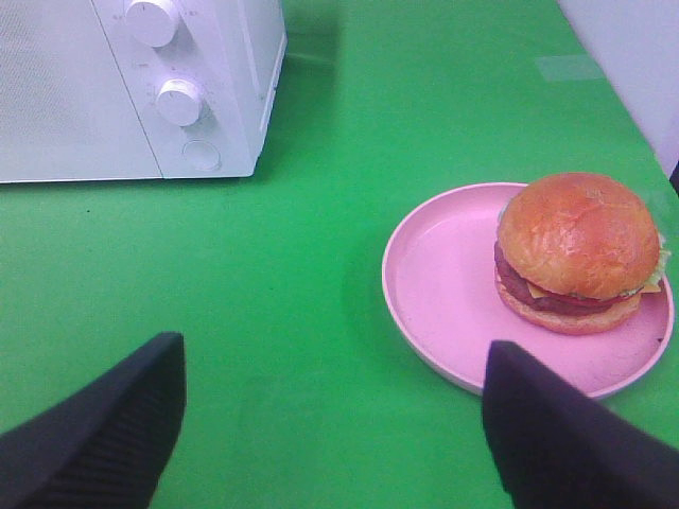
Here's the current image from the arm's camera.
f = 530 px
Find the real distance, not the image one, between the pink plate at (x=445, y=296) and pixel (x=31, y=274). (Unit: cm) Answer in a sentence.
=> A straight line from the pink plate at (x=445, y=296) to pixel (x=31, y=274) would be 36.1 cm long.
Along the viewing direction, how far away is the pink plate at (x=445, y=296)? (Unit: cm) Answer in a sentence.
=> In this image, the depth of the pink plate at (x=445, y=296) is roughly 41.8 cm.
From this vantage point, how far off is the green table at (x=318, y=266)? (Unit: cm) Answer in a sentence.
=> Judging by eye, the green table at (x=318, y=266) is 45.2 cm from the camera.
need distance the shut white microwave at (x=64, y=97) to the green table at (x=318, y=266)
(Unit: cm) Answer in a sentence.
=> The shut white microwave at (x=64, y=97) and the green table at (x=318, y=266) are 26.4 cm apart.
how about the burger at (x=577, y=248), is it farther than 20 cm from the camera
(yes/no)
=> Yes
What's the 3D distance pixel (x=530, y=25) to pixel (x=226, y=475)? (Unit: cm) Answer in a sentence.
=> From pixel (x=530, y=25) to pixel (x=226, y=475) it is 64.6 cm.
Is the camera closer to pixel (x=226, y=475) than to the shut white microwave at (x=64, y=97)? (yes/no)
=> Yes
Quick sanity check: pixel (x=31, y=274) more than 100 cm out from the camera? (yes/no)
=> No
